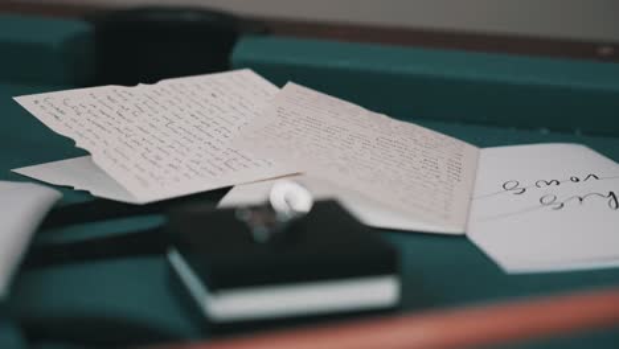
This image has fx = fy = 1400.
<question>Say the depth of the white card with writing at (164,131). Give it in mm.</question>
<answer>996 millimeters</answer>
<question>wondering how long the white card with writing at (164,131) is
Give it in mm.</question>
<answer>200 millimeters</answer>
